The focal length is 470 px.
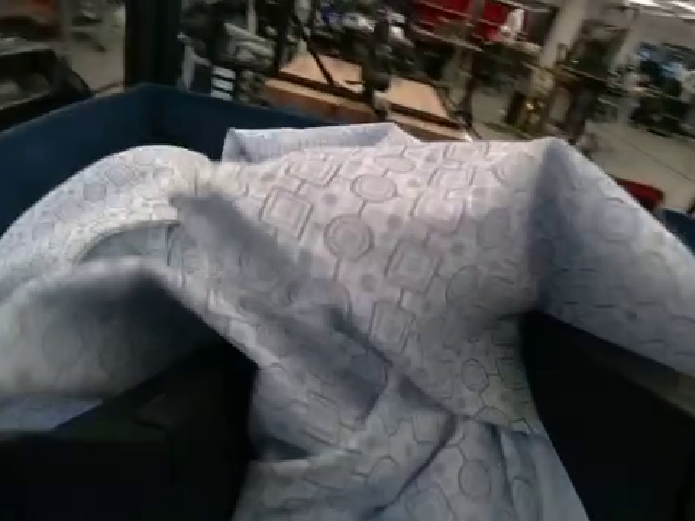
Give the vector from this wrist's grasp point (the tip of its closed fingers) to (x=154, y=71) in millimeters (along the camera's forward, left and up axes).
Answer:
(295, 178, 181)

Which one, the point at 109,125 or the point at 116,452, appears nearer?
the point at 116,452

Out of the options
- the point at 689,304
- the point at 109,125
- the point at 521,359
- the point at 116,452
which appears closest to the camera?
the point at 116,452

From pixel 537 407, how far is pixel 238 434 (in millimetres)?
61

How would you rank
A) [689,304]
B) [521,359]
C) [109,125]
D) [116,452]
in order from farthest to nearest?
[109,125] → [521,359] → [689,304] → [116,452]

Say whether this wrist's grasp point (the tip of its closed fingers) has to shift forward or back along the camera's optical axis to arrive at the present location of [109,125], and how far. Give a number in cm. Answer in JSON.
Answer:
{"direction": "forward", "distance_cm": 20.6}

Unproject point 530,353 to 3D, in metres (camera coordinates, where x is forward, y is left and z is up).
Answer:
(0.101, -0.039, -0.020)

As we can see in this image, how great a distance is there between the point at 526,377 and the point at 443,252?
0.039 metres

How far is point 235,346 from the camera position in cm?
7.8

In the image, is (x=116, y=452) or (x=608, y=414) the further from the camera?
(x=608, y=414)

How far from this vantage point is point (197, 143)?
39.6 centimetres

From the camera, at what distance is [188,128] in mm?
390

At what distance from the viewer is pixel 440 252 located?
8.5 cm

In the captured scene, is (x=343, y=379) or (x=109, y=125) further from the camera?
(x=109, y=125)

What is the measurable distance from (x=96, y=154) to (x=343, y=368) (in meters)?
0.284

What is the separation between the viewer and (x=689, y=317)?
73 millimetres

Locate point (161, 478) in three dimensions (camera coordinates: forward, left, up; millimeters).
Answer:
(61, 24, -28)

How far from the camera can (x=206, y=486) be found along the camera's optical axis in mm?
75

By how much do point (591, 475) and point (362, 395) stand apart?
4.2cm

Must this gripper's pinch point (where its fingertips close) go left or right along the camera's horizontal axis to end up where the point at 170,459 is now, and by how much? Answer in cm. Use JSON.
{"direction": "left", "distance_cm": 3.5}

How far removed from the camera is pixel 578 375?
84 millimetres

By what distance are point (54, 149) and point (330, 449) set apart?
0.874 ft

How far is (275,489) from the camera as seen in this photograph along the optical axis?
0.271 ft

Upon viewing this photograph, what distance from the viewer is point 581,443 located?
83mm

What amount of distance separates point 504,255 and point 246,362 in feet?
0.171

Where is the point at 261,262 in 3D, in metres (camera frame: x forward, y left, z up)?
(0.084, 0.015, 0.000)

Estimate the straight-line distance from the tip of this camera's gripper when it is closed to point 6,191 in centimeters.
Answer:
22.9
